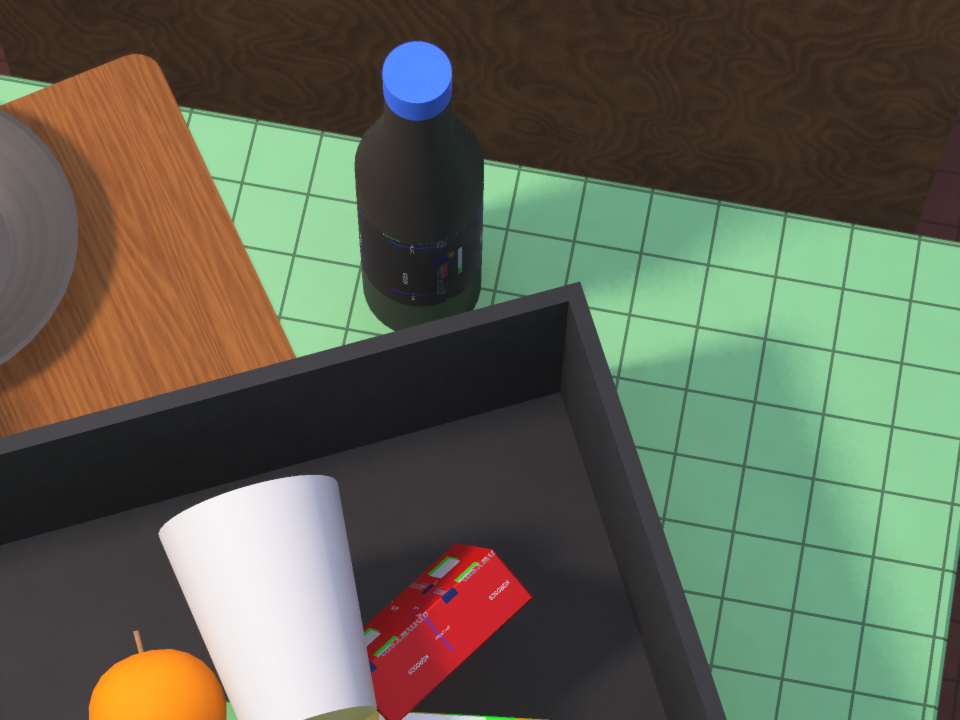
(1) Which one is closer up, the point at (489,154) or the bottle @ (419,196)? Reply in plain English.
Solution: The bottle @ (419,196) is nearer.
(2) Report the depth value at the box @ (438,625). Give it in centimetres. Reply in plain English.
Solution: Roughly 135 centimetres from the viewpoint.
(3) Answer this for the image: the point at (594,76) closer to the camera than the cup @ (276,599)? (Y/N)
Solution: N
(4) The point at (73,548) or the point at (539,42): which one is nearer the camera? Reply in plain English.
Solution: The point at (73,548) is closer to the camera.
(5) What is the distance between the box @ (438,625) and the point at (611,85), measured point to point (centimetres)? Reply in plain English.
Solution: 82 centimetres
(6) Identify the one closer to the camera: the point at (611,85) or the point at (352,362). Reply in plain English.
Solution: It's the point at (352,362).
